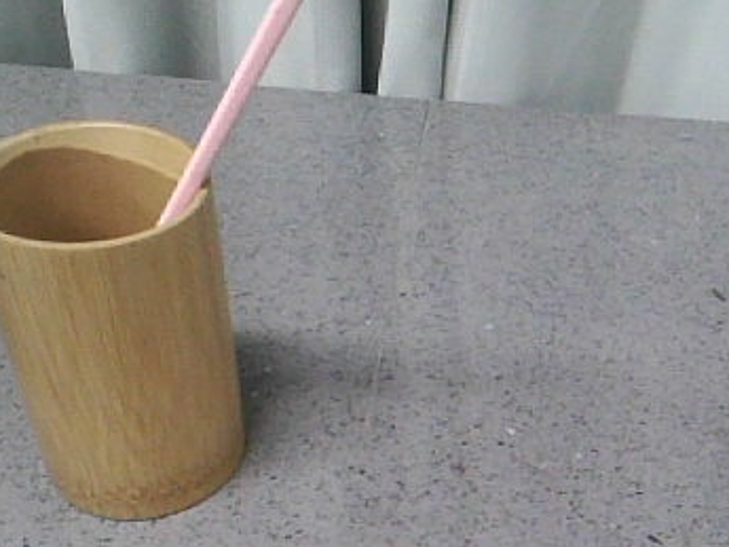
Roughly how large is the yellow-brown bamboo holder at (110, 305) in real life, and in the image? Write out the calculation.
True span: about 14.7 cm
Edge pixels: (59, 125), (187, 505)
Apparent span = sqrt((187 - 59)^2 + (505 - 125)^2) = 401 px
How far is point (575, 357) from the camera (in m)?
0.495
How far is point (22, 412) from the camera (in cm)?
44.7
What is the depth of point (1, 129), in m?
0.616
